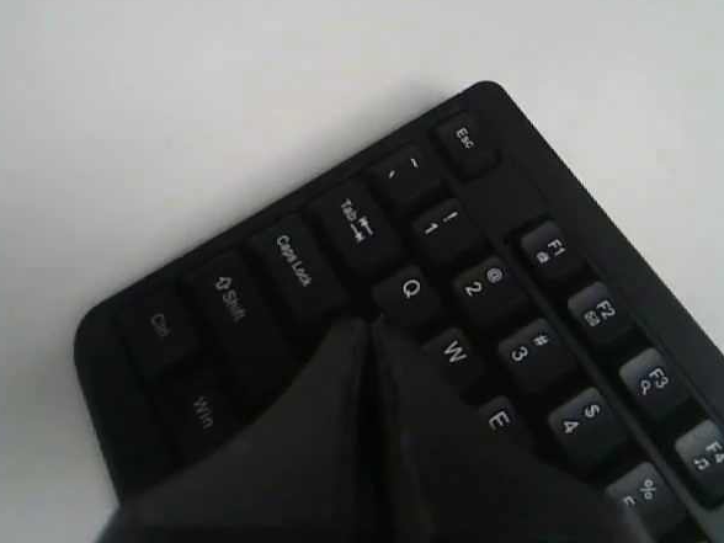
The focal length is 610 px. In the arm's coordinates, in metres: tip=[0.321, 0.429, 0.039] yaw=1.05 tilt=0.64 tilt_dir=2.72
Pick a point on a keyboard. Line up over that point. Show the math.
Keyboard: at (454, 229)
Where the gripper would land: (374, 394)
Offset right in the picture ≈ 0.021 m
Offset up in the picture ≈ 0.042 m
Picture right, in the arm's axes = (cos(yaw), sin(yaw)) = (cos(1.05), sin(1.05)) = (0.498, 0.867)
Picture up, in the arm's axes = (-sin(yaw), cos(yaw)) = (-0.867, 0.498)
Move = offset right × picture right + offset up × picture up = 0.021 × (0.498, 0.867) + 0.042 × (-0.867, 0.498) = (-0.026, 0.039) m
New position = tip + move = (0.321, 0.429) + (-0.026, 0.039) = (0.295, 0.468) m
Distance to move = √((-0.026)² + 0.039²) = 0.047 m
Lined up before moving (within 0.02 m)? 0.047 ≥ 0.02, so no
